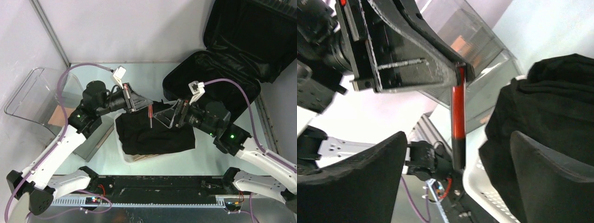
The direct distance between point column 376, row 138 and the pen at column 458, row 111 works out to 738mm.
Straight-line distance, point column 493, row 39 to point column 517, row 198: 402mm.
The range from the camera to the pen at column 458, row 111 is 170mm.
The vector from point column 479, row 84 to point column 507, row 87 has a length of 251mm.
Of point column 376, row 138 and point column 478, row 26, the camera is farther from point column 376, row 138.
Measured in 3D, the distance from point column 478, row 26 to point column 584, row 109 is 381mm.
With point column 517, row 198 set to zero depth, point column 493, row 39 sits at 236mm.
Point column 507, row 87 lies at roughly 403mm from the camera.
